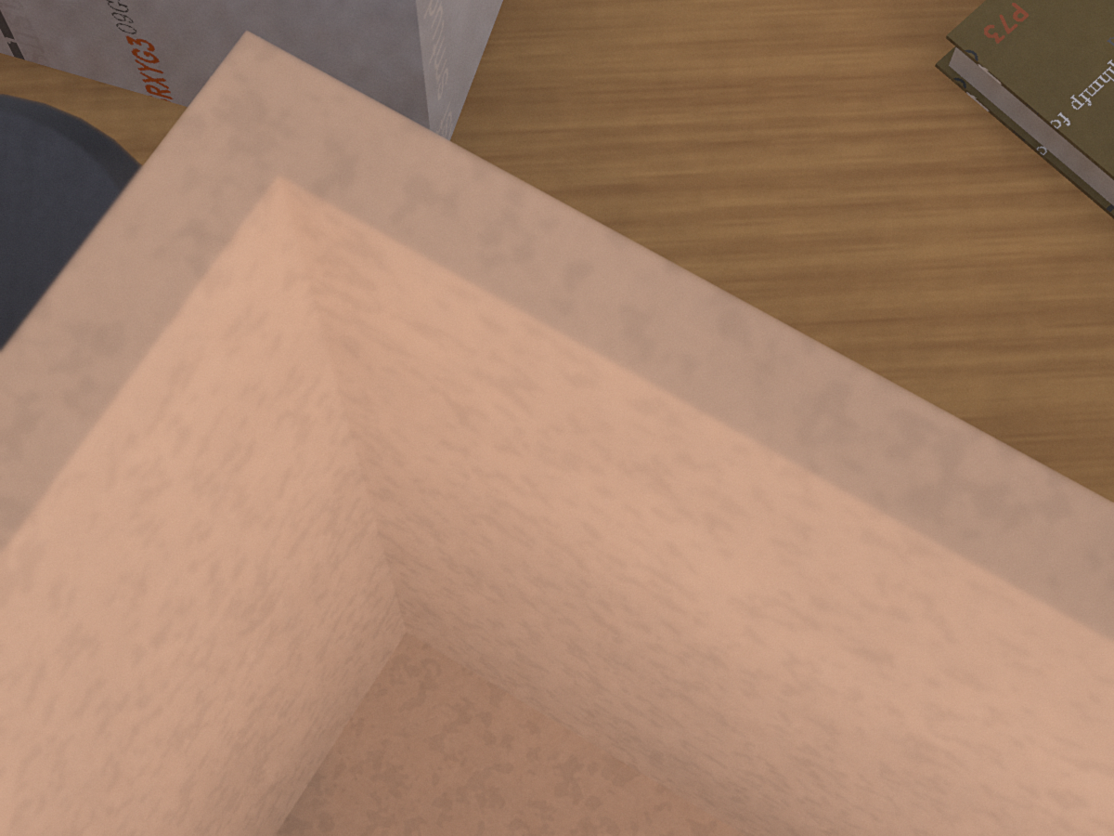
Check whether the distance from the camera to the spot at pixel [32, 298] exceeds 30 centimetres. No.
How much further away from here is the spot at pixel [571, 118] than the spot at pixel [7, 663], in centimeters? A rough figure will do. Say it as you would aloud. Nineteen centimetres.
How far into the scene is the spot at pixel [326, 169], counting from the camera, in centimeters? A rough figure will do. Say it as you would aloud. Sixteen centimetres.
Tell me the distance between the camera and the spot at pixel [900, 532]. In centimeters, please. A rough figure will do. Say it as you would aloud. Fifteen centimetres.
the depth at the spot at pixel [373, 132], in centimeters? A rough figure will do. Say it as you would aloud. Sixteen centimetres.
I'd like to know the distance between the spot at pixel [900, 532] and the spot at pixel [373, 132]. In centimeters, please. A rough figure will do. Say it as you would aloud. Six centimetres.
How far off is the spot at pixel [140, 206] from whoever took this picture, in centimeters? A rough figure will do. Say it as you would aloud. Sixteen centimetres.
